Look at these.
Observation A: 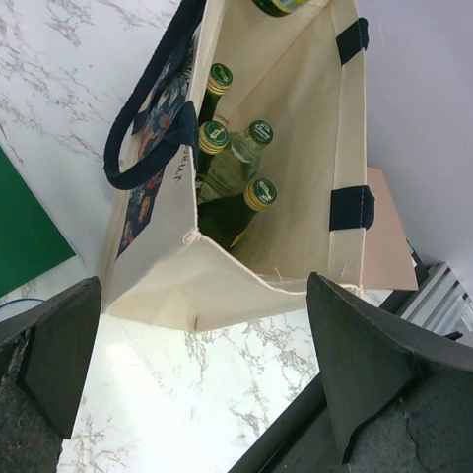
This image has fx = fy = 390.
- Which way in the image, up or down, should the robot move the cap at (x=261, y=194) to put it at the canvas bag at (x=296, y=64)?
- Up
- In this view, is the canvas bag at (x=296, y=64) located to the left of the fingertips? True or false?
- False
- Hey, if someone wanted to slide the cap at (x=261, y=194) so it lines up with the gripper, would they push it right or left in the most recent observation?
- Left
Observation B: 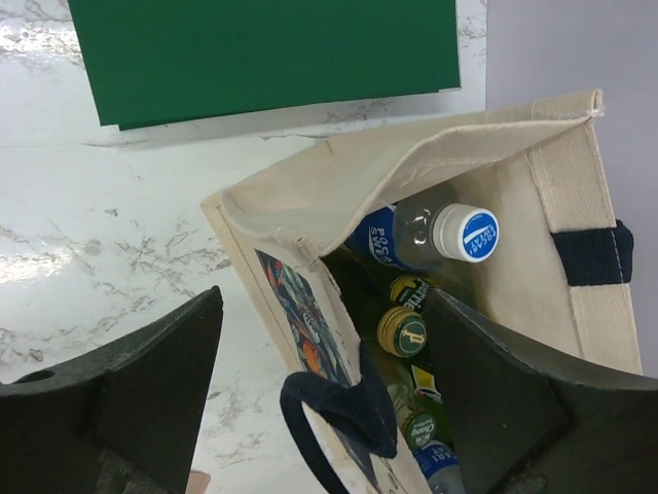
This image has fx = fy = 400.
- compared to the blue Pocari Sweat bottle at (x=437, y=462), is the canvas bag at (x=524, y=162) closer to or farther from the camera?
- Closer
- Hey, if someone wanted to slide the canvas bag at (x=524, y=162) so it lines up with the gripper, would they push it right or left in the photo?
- Left
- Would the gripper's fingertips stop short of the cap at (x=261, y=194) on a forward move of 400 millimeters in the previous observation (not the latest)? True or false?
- False
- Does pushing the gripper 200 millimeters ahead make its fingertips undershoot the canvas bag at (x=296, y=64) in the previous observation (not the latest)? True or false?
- True
